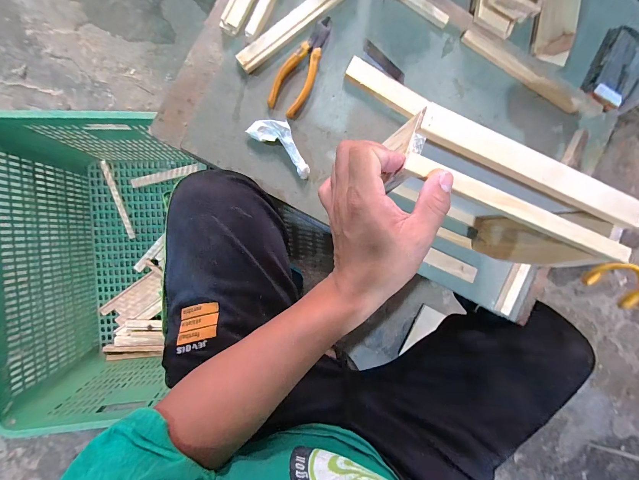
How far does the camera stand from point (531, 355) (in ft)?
1.49

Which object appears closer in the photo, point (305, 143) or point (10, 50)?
point (305, 143)

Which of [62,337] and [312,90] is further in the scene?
[62,337]

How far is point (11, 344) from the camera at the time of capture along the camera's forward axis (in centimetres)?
56.5

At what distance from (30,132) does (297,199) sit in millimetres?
645

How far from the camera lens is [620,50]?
0.48 metres

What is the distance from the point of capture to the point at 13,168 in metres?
0.57

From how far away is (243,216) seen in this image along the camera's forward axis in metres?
0.36

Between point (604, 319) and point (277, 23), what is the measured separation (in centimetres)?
144.9

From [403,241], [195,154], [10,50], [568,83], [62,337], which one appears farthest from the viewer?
[10,50]

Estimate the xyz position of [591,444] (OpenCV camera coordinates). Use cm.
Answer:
(103.1, 77.3, 106.0)

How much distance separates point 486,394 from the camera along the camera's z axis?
443mm

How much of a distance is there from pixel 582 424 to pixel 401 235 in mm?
1420

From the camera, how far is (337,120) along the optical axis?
1.401 feet

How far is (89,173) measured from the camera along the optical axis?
30.70 inches

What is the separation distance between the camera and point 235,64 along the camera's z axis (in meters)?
0.40

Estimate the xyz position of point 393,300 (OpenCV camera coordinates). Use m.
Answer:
(0.256, 0.210, 0.970)

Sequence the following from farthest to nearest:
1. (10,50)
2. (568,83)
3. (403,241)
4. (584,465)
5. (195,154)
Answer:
(584,465), (10,50), (568,83), (195,154), (403,241)

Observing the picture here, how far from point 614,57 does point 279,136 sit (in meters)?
0.59

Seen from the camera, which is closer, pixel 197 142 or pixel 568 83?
pixel 197 142

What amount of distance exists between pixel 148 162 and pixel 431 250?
31.65 inches

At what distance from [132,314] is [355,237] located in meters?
0.85

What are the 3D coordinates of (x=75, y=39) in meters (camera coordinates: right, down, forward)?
(-0.684, -0.561, 0.784)
